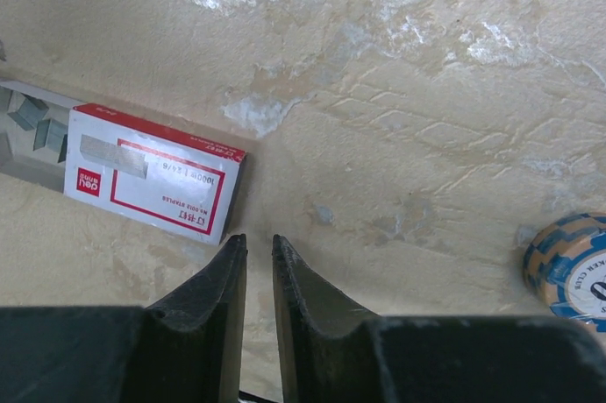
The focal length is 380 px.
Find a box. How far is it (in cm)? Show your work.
Pixel: (152, 173)
Endpoints: (67, 147), (232, 199)
Span in pixels = √((232 - 67)² + (199 - 147)²) = 173 px
Real span ≈ 6.7 cm
Distance from the camera = focal length × real span / span in pixels = 380 × 6.7 / 173 = 14.7 cm
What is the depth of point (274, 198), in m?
0.155
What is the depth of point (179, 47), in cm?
14.0
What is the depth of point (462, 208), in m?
0.142
